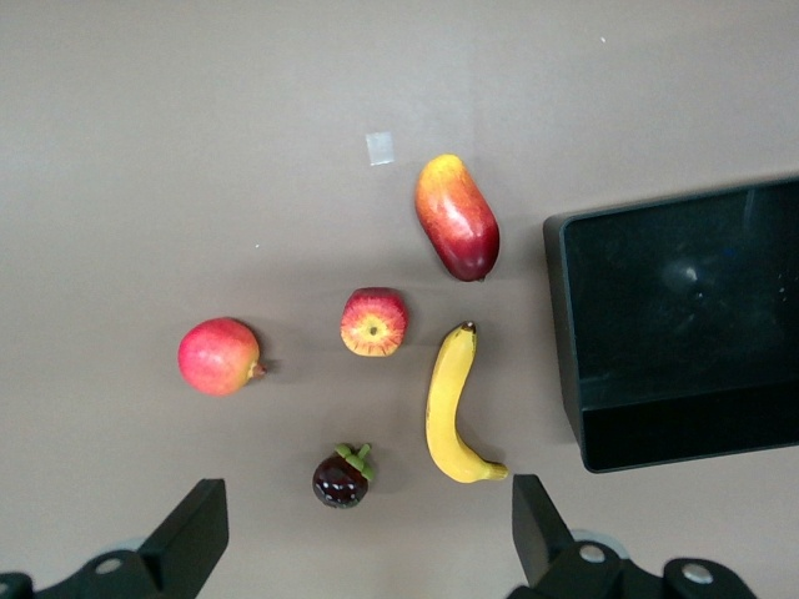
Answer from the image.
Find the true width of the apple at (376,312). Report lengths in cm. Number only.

6.3

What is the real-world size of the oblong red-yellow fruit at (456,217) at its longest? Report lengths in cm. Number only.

11.7

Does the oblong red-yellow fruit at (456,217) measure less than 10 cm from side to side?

yes

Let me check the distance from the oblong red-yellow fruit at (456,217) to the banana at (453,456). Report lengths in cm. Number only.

25.7

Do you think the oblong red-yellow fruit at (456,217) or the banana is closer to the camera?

oblong red-yellow fruit

